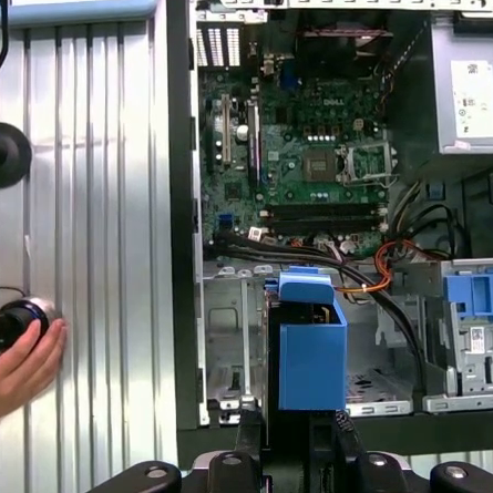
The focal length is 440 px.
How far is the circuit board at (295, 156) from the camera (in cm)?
57.7
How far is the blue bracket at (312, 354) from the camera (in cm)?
13.0
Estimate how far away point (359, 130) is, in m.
0.57
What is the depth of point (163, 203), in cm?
56.3
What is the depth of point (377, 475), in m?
0.10
